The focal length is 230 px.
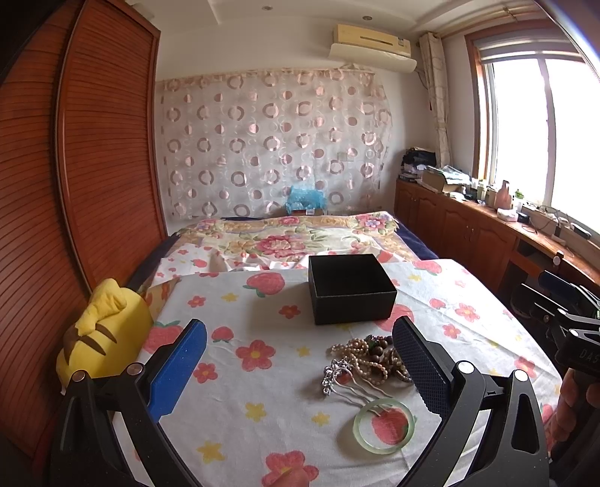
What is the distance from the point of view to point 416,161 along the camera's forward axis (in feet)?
6.259

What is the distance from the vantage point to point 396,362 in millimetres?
256

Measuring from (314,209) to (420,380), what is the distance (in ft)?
6.912

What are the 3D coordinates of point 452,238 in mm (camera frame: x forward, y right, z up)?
(1480, 1165, 125)

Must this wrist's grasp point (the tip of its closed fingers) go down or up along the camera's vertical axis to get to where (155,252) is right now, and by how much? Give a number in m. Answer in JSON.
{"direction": "up", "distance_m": 0.048}

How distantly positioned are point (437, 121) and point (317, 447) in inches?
96.58

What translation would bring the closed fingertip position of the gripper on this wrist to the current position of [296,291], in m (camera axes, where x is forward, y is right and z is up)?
(0.299, -0.006, -0.033)

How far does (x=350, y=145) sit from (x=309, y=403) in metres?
2.212

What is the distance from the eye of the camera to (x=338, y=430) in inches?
7.63

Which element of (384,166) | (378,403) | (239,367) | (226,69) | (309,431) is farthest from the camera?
(384,166)

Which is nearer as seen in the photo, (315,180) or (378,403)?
(378,403)

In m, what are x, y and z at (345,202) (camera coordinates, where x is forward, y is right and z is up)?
(2.257, 0.463, 0.524)

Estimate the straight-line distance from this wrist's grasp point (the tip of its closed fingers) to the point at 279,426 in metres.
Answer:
0.170

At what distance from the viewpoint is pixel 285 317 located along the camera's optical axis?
0.366 metres

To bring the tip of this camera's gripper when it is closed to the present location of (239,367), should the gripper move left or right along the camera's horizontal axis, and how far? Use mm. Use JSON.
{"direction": "left", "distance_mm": 80}

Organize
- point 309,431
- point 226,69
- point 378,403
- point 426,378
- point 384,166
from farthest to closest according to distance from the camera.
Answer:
1. point 384,166
2. point 226,69
3. point 378,403
4. point 309,431
5. point 426,378

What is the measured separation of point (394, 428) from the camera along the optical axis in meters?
0.186

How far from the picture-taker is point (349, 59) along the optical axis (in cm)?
157.8

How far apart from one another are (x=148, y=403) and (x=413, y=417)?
271 mm

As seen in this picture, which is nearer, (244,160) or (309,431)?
(309,431)

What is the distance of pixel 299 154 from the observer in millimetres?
2036

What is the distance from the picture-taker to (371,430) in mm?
190

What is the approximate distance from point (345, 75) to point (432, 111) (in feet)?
3.010

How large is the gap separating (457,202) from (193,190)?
230.7 centimetres

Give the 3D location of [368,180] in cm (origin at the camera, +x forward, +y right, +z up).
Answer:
(216.7, 68.7, 74.5)

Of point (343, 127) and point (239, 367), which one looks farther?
point (343, 127)

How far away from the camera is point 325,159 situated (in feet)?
6.814
